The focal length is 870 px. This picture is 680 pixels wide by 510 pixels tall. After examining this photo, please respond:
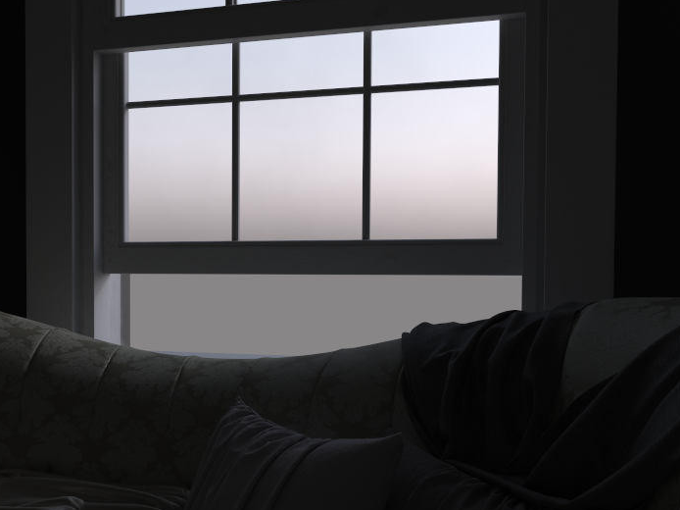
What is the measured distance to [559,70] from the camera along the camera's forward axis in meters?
2.37

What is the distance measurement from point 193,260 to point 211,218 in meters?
0.15

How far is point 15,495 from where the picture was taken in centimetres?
201

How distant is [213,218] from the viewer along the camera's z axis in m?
2.78

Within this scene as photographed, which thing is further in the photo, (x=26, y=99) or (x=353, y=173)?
(x=26, y=99)

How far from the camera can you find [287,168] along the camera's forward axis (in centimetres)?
271

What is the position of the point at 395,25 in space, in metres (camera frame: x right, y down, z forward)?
(0.16, -0.66, 2.56)

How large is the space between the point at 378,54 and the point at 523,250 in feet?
2.42

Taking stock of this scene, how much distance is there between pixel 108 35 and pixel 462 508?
1979 millimetres

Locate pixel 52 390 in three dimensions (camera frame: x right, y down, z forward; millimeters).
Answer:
(-737, 347, 2189)

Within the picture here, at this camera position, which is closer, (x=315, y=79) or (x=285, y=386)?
(x=285, y=386)

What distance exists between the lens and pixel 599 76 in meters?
2.34

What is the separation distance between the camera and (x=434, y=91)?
8.47ft

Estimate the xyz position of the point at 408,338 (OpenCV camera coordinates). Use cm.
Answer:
(16, 20, 204)

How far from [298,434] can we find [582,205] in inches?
42.0

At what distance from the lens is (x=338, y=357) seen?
210cm

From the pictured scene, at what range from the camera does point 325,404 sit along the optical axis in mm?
1978

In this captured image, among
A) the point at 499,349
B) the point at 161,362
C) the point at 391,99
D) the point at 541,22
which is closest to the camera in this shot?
the point at 499,349

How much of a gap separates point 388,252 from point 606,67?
78 centimetres

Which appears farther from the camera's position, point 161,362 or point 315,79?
point 315,79

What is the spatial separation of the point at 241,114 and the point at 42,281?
86cm

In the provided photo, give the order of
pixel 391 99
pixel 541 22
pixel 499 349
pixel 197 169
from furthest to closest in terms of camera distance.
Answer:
1. pixel 197 169
2. pixel 391 99
3. pixel 541 22
4. pixel 499 349

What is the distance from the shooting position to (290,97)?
2.71m
